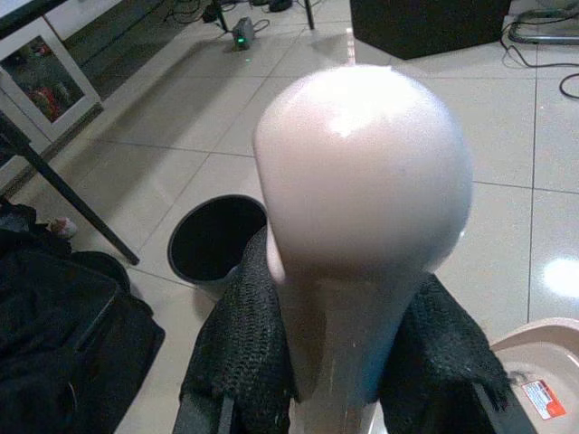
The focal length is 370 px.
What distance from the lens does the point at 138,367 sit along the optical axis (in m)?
0.864

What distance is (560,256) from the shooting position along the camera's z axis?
84.5cm

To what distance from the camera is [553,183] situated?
0.969m

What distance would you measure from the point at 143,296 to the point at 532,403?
0.951m

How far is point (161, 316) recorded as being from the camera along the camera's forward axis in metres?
0.992

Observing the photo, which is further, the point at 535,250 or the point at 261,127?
the point at 535,250

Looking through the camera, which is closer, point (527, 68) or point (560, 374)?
point (560, 374)

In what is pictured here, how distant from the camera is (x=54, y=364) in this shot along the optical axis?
2.245ft

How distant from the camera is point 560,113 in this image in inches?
43.89

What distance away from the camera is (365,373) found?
64 millimetres

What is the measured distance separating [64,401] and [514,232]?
104.3 cm

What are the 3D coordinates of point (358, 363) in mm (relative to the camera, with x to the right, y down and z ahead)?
(11, 24, 60)

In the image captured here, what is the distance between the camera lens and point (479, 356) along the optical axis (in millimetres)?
61

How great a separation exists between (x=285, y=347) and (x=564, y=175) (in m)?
1.171

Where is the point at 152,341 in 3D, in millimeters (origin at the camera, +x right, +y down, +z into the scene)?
(-348, 309, 911)

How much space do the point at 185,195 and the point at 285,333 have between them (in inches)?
50.41

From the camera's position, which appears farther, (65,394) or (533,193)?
(533,193)

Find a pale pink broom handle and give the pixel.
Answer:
[363, 181]
